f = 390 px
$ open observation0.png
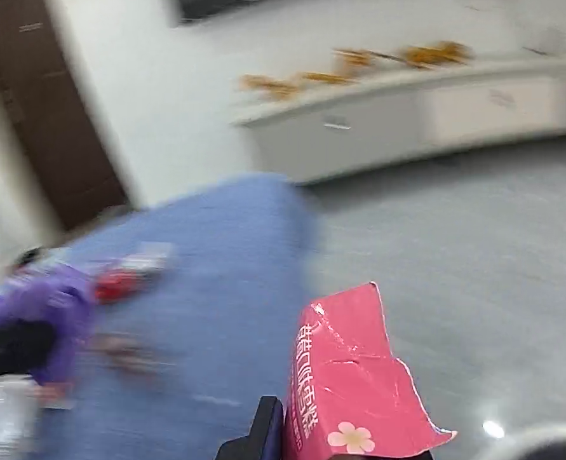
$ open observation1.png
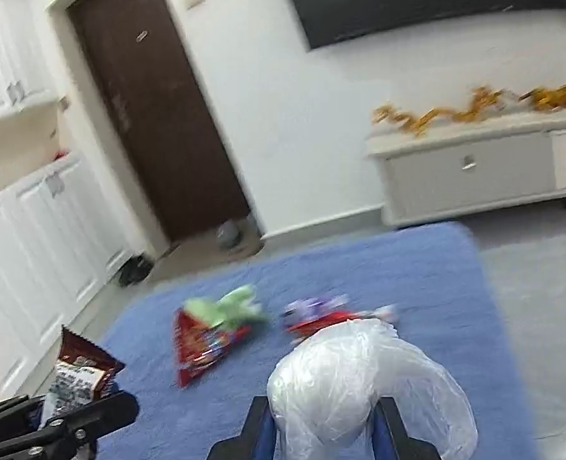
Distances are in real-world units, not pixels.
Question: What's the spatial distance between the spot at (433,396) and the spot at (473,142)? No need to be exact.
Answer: 1.3 metres

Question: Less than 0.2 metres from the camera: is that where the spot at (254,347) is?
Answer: Nope

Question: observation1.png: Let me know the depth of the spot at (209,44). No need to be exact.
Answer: 1.5 metres

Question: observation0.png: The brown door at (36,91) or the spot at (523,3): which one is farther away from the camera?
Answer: The brown door at (36,91)

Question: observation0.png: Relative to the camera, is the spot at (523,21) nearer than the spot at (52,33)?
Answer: Yep

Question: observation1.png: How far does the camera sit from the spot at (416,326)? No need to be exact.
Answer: 0.3 metres

